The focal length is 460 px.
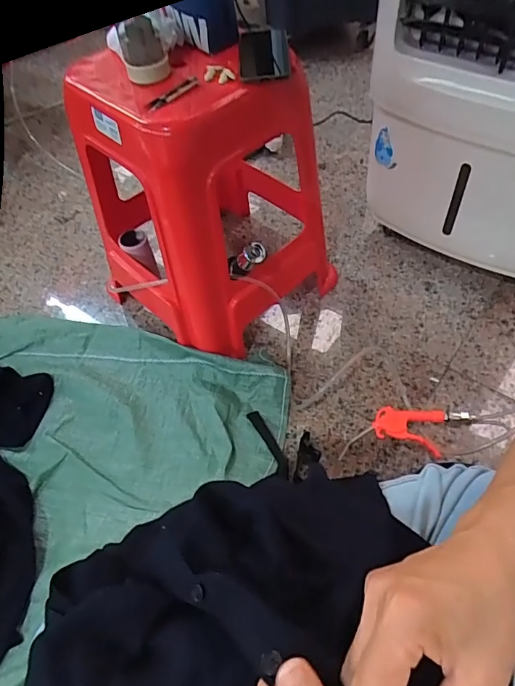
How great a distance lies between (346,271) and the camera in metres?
1.117

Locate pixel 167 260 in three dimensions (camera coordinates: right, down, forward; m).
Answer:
(-0.160, -0.145, 0.819)

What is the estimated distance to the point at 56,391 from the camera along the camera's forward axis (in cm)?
95.7

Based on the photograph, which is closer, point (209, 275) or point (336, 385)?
point (209, 275)

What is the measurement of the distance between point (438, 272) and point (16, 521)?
100.3 cm

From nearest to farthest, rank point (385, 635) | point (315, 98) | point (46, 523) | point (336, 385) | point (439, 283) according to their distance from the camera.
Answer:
point (385, 635) < point (46, 523) < point (336, 385) < point (439, 283) < point (315, 98)

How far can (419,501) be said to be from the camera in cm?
43.4

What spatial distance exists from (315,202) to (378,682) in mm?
931

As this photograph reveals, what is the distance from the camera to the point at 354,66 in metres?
1.649

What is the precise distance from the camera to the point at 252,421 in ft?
2.923

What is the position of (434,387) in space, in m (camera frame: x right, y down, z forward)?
(0.351, 0.088, 0.917)

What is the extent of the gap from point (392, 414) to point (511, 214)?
449 millimetres

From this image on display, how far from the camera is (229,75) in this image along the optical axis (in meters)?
0.667

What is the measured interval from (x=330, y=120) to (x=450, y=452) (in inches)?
41.86

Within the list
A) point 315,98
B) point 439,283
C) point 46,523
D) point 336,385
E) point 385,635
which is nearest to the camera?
point 385,635

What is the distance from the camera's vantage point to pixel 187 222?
0.753 m

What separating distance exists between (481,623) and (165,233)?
68.5 centimetres

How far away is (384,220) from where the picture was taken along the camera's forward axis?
107.2 cm

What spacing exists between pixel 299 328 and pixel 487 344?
1.295 ft

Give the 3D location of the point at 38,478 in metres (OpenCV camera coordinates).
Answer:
(-0.404, 0.251, 0.853)

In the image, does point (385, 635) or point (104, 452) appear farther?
point (104, 452)

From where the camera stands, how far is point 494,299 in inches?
40.75
